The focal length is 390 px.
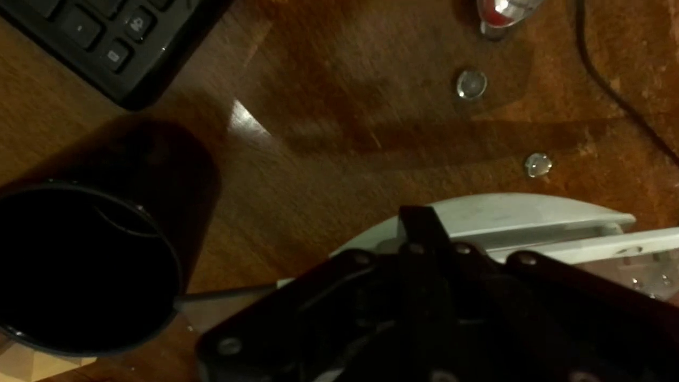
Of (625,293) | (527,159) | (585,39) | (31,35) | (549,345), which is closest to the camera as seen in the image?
(549,345)

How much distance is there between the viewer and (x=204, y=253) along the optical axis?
10.47 inches

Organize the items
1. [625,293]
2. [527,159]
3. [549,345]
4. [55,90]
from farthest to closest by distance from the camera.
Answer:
1. [527,159]
2. [55,90]
3. [625,293]
4. [549,345]

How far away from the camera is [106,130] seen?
21.9 centimetres

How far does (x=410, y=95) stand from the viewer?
0.786 ft

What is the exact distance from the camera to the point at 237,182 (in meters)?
0.248

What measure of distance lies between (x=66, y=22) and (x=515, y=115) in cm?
25.1

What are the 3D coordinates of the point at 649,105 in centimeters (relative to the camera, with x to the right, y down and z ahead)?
(20.9, -5.7, 26.4)

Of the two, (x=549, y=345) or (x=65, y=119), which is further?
(x=65, y=119)

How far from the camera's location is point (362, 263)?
0.118 metres

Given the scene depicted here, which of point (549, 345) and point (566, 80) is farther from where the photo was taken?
point (566, 80)

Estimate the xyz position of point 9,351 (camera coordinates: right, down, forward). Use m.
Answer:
(-0.219, 0.106, 0.263)

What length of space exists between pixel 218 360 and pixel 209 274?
0.671ft

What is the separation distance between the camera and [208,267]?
0.271 meters

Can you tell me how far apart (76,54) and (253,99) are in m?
0.086

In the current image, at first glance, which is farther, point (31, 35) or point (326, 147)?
point (326, 147)

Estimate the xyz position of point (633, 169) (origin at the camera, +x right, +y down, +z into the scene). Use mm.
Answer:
(213, -16, 283)

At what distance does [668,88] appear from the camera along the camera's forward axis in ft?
0.853

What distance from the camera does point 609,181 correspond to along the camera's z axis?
28.4 centimetres

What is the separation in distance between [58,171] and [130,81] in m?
0.064

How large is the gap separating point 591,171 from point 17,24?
1.139 feet

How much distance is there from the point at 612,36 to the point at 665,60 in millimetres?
44

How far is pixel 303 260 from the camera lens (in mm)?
279
